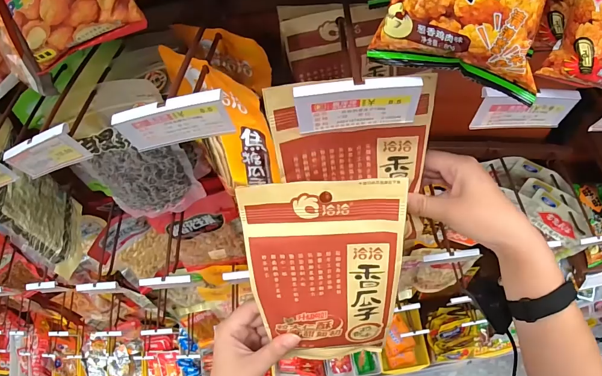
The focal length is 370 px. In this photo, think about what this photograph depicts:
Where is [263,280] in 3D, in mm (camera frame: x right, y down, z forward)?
(-34, 77, 307)

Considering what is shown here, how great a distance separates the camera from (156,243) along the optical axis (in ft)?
2.173

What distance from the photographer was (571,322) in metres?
0.273

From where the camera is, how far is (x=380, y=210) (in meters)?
0.279

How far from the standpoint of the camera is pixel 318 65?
38.0cm

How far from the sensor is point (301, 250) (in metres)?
0.296

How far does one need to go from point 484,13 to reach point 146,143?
230mm

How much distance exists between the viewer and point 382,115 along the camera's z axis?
9.56 inches

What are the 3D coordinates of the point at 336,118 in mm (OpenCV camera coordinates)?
(23, -47, 245)

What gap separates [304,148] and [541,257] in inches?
9.37

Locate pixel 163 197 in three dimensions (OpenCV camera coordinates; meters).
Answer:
(-0.181, 0.007, 0.458)

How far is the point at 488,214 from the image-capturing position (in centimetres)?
30.3

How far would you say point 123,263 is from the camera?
644 mm

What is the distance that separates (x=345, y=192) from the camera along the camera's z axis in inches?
10.76
